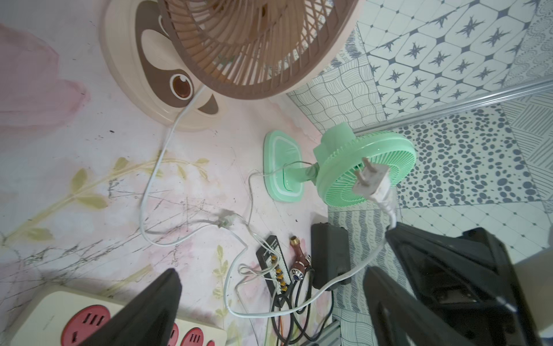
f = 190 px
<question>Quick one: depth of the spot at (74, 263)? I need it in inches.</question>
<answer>8.5 inches</answer>
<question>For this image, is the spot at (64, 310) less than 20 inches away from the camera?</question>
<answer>yes</answer>
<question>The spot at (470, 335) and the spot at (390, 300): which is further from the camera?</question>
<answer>the spot at (470, 335)</answer>
